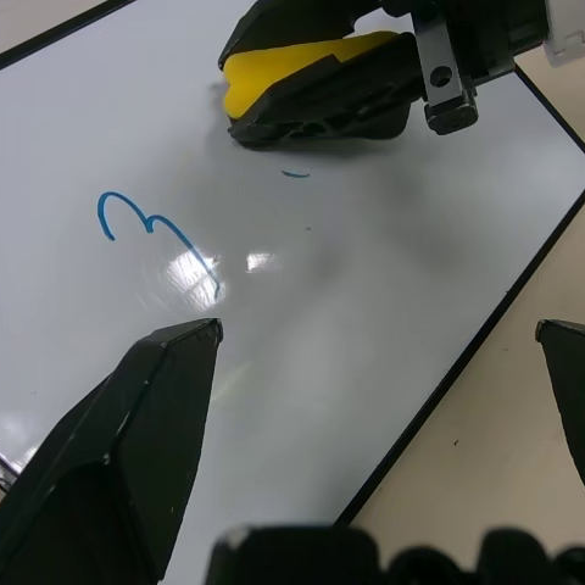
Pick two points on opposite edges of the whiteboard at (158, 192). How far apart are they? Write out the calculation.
Actual size ≈ 19.0 cm
Edge pixels: (0, 71), (428, 397)
Apparent size = √((428 − 0)² + (397 − 71)²) = 538 px
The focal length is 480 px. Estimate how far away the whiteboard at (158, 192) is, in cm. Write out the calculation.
Distance from the camera = focal length × actual size / apparent size = 480 × 19.0 / 538 = 17.0 cm
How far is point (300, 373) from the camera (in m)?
0.170
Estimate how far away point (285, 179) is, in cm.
18.5
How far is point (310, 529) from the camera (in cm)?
5.5
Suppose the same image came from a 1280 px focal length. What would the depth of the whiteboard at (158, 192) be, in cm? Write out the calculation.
Distance from the camera = focal length × actual size / apparent size = 1280 × 19.0 / 538 = 45.2 cm
